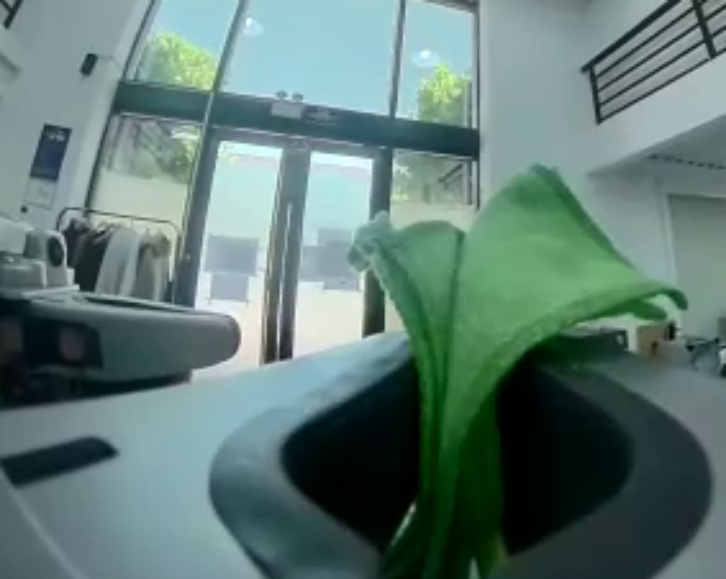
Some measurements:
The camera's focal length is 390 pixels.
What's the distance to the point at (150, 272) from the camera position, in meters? 2.747 m
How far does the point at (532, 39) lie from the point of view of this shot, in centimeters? 322.2 cm
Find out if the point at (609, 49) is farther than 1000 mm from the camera yes
